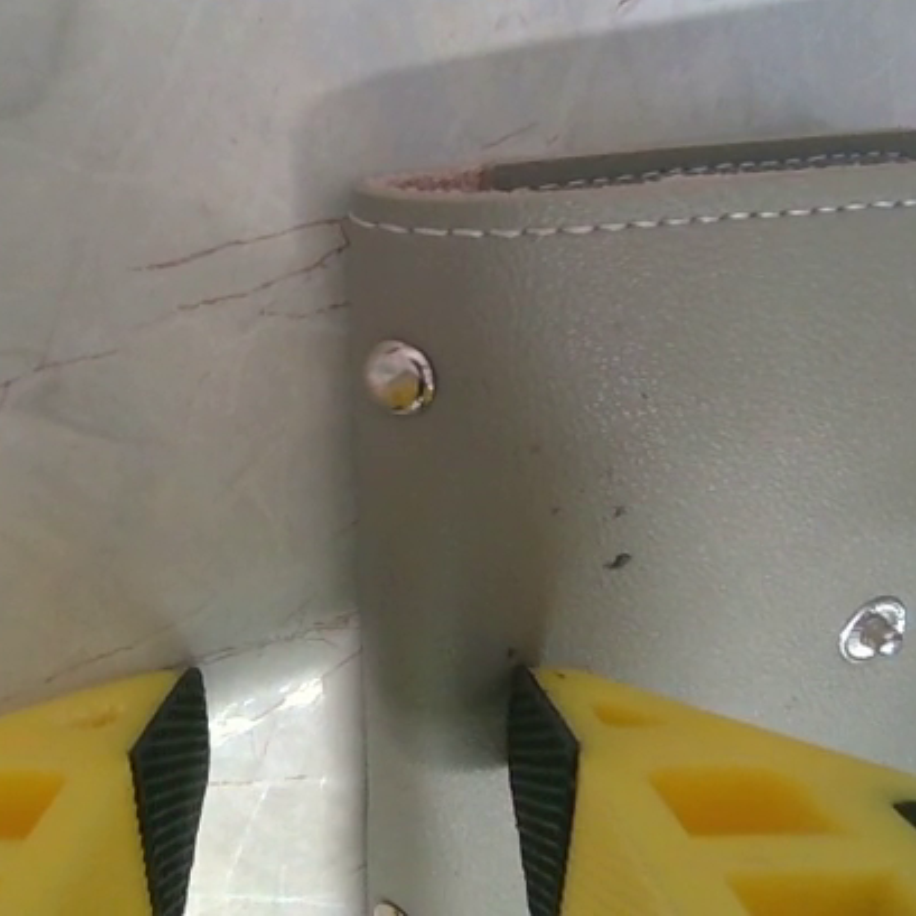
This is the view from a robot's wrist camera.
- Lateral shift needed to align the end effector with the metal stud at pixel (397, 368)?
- right 0.3 cm
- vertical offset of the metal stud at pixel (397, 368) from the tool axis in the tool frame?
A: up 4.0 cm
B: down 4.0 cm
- A
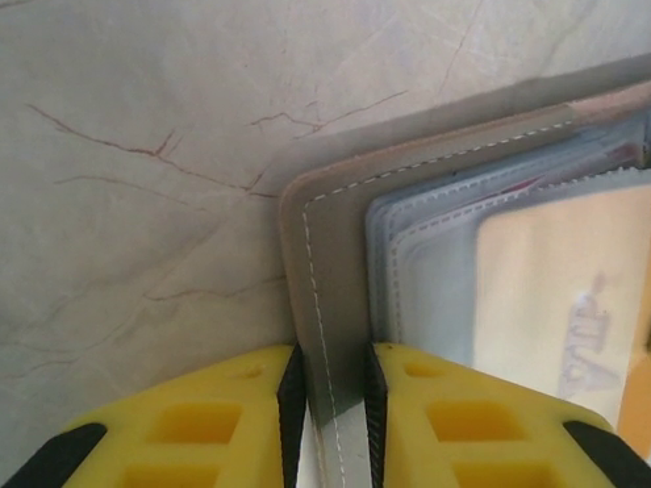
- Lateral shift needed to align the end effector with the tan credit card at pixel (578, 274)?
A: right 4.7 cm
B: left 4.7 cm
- A
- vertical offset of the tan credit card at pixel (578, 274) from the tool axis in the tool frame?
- up 1.2 cm
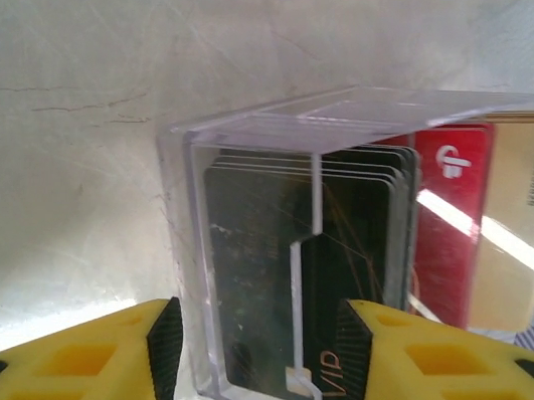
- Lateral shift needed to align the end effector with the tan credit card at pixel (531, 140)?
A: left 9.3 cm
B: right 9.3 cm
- B
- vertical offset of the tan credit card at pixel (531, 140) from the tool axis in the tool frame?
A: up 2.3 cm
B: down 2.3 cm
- A
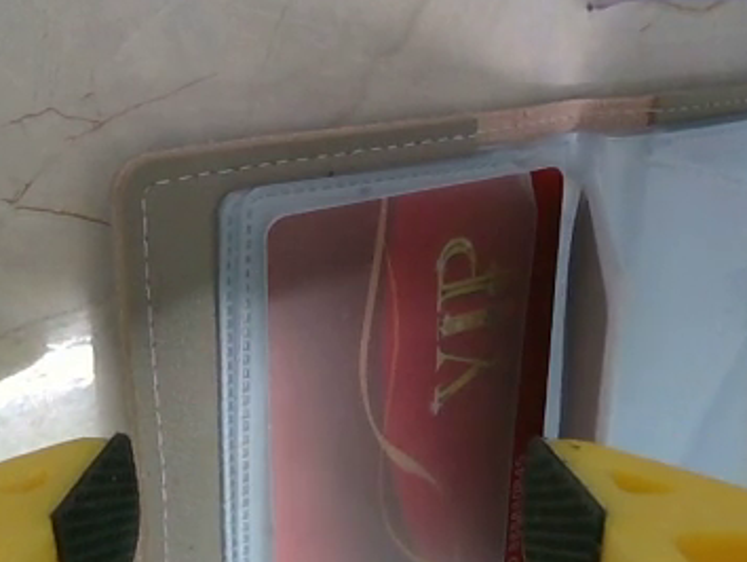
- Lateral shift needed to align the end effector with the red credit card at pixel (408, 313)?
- right 1.2 cm
